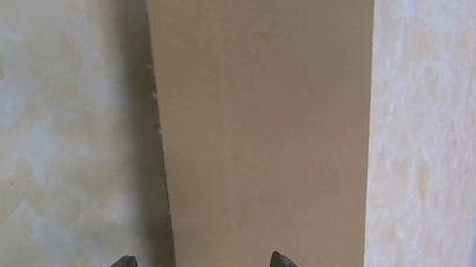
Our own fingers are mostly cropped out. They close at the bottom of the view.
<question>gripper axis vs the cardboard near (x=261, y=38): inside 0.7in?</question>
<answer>no</answer>
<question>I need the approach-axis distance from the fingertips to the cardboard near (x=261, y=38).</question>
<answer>9.6cm along the approach axis.</answer>
